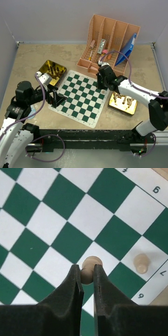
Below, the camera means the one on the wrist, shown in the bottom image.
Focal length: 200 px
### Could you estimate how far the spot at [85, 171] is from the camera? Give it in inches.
8.2 inches

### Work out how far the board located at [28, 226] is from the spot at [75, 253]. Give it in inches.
2.6 inches

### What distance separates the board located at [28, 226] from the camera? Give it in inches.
9.4 inches

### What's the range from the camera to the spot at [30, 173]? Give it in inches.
8.8 inches

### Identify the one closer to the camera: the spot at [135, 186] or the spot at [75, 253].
the spot at [135, 186]

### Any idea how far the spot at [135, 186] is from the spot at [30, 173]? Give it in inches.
4.5 inches

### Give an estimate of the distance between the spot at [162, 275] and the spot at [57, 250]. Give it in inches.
4.7 inches

